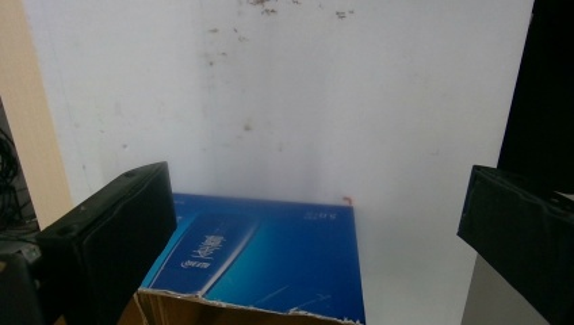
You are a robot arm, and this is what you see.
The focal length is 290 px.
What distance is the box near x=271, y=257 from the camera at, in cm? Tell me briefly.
Measured from the camera, the box near x=271, y=257 is 23.6 centimetres away.
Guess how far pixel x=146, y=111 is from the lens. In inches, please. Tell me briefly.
The depth of pixel x=146, y=111 is 13.1 inches.
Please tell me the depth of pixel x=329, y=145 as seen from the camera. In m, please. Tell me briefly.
In this image, the depth of pixel x=329, y=145 is roughly 0.313 metres.
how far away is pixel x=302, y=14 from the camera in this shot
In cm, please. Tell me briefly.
From the viewpoint of this photo, pixel x=302, y=14 is 27.8 centimetres away.
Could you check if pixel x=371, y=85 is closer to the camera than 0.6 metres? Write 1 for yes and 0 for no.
1
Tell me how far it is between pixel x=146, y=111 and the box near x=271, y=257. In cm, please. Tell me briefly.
Pixel x=146, y=111 and the box near x=271, y=257 are 22.1 centimetres apart.
